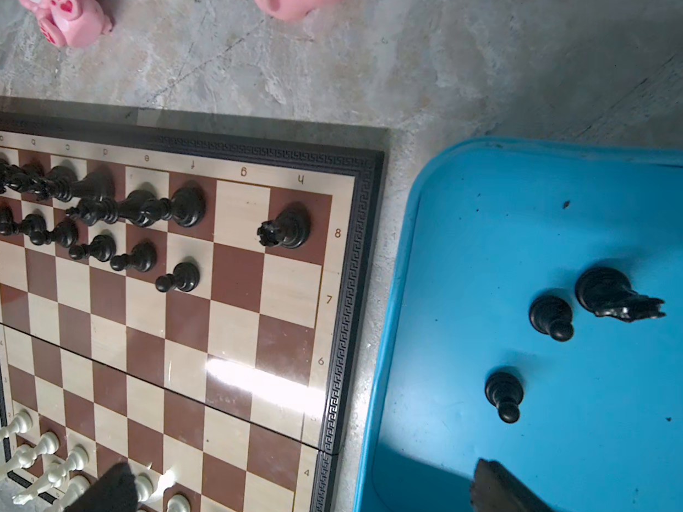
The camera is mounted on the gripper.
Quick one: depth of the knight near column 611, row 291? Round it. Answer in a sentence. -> That's 15 cm.
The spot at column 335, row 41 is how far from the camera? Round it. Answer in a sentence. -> It's roughly 18 cm from the lens.
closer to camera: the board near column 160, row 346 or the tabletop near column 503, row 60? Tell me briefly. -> Looks like the tabletop.
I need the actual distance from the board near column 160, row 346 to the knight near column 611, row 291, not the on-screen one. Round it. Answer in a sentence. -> That's roughly 22 cm.
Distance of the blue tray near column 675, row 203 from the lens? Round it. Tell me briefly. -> Around 15 cm.
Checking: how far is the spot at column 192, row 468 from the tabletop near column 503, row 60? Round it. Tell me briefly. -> Straight line: 26 cm.
